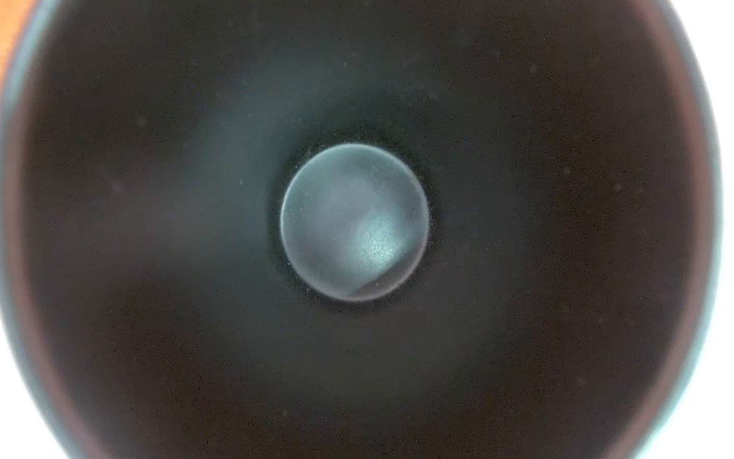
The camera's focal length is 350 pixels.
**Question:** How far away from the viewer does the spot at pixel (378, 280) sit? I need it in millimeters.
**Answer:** 141 millimeters

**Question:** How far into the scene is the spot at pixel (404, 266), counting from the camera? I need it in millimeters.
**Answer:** 138 millimeters

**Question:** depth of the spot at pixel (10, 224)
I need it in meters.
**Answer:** 0.044 meters

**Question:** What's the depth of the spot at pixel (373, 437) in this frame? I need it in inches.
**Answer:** 3.1 inches

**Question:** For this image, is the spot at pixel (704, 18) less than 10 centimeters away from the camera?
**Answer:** no

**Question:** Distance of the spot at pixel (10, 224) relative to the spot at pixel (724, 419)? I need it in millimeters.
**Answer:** 317 millimeters

